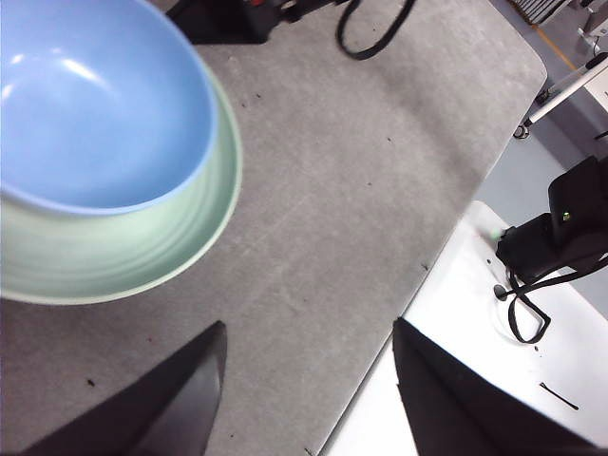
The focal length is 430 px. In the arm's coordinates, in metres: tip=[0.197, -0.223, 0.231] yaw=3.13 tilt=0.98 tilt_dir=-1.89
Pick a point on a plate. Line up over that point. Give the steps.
Plate: at (62, 258)
Going straight down, the gripper lands at: (184, 428)
Error right in the image ≈ -0.091 m
Error up in the image ≈ 0.079 m
Image right, in the arm's axes = (cos(yaw), sin(yaw)) = (cos(3.13), sin(3.13)) = (-1.000, 0.012)
Image up, in the arm's axes = (-sin(yaw), cos(yaw)) = (-0.012, -1.000)
Move = error right × image right + error up × image up = -0.091 × (-1.000, 0.012) + 0.079 × (-0.012, -1.000) = (0.090, -0.080) m
Target = tip + move = (0.197, -0.223) + (0.090, -0.080) = (0.287, -0.303) m
Length of the move = √(0.090² + (-0.080)²) = 0.120 m
Lined up already (within 0.02 m)? 0.120 ≥ 0.02, so no
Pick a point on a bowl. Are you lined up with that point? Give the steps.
Bowl: at (110, 111)
Going straight down, the gripper lands at: (184, 428)
Error right in the image ≈ -0.086 m
Error up in the image ≈ 0.172 m
Image right, in the arm's axes = (cos(yaw), sin(yaw)) = (cos(3.13), sin(3.13)) = (-1.000, 0.012)
Image up, in the arm's axes = (-sin(yaw), cos(yaw)) = (-0.012, -1.000)
Move = error right × image right + error up × image up = -0.086 × (-1.000, 0.012) + 0.172 × (-0.012, -1.000) = (0.084, -0.173) m
Target = tip + move = (0.197, -0.223) + (0.084, -0.173) = (0.281, -0.396) m
Length of the move = √(0.084² + (-0.173)²) = 0.192 m
Lined up (within 0.02 m)? 0.192 ≥ 0.02, so no
